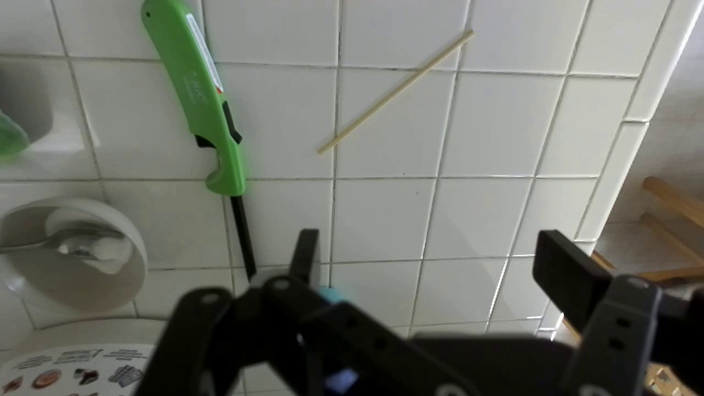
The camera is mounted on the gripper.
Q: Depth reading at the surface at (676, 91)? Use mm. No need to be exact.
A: 1445
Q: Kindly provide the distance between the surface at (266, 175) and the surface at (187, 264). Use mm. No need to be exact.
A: 143
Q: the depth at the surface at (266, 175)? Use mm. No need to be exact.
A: 408
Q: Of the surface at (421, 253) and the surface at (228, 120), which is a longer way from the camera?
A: surface at (421, 253)
